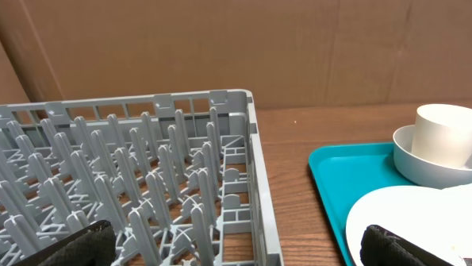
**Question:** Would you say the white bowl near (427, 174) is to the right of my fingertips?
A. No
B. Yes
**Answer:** B. Yes

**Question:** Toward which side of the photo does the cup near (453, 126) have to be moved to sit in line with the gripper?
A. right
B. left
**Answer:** B. left

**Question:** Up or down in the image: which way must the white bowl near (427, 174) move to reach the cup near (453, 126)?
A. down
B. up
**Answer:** B. up

